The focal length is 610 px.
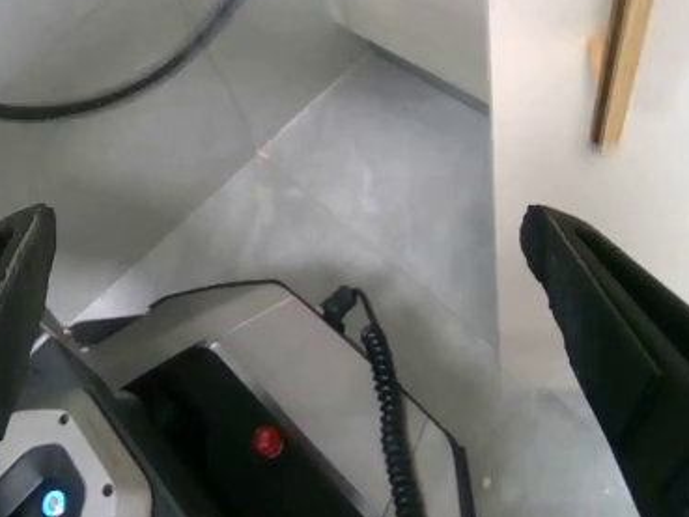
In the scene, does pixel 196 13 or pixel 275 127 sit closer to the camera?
pixel 196 13

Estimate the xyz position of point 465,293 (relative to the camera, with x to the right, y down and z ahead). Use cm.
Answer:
(15.5, 4.6, 84.3)

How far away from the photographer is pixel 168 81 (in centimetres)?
82.4

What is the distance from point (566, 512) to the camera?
0.707 meters

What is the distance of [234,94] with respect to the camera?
3.010 feet

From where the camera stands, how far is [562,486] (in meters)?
0.720

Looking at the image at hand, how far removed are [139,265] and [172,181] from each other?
161 mm

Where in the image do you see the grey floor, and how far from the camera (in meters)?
[269,181], 0.995 meters

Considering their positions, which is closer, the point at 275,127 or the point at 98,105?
the point at 98,105

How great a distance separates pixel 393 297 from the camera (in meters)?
0.865

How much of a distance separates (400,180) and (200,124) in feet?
1.030

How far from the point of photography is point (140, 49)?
76.1 centimetres

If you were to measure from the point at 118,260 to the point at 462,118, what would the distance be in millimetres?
586

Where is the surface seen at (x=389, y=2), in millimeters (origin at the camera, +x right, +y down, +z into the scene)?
(57, -335, 805)

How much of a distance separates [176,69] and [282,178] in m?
0.253

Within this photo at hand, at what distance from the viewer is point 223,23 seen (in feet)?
2.696

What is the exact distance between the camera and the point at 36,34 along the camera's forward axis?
65.5cm
